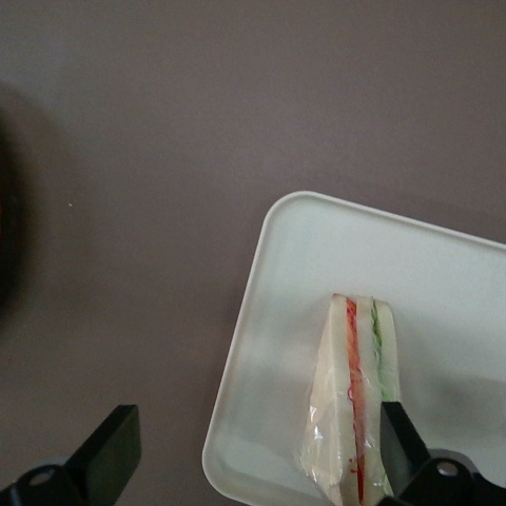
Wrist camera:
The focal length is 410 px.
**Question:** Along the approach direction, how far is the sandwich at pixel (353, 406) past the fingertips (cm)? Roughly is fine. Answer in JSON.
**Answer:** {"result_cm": 8}

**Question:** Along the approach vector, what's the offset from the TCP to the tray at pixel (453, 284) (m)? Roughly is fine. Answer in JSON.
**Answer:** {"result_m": 0.16}

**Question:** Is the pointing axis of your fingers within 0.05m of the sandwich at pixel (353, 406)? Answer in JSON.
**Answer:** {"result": false}

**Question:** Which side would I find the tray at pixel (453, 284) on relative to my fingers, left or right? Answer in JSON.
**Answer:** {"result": "right"}

